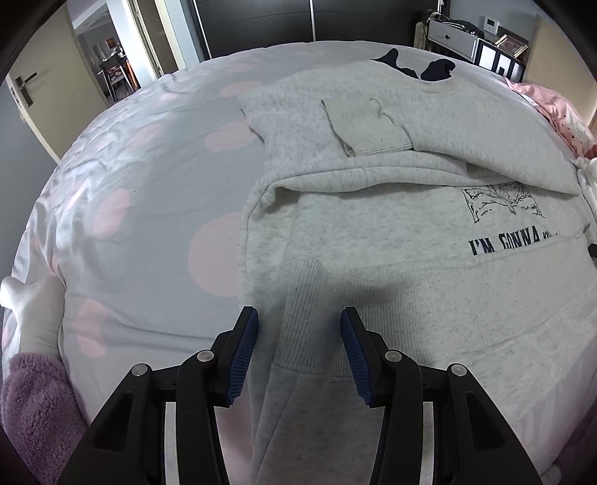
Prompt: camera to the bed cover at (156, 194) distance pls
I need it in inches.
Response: About 8.2 inches.

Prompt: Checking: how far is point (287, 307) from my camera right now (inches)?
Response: About 5.1 inches.

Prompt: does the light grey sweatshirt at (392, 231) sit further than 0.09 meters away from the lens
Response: Yep.

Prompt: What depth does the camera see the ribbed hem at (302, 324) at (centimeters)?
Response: About 12.5 centimeters.

